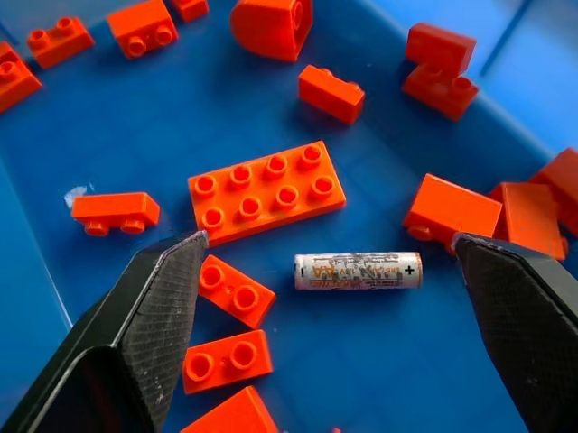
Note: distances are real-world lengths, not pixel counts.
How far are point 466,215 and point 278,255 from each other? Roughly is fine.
It comes to 7 centimetres.
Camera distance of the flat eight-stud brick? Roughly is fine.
Close to 15 centimetres.
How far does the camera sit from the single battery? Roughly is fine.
Roughly 13 centimetres.
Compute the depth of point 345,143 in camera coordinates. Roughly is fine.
The camera is 17 centimetres from point 345,143.
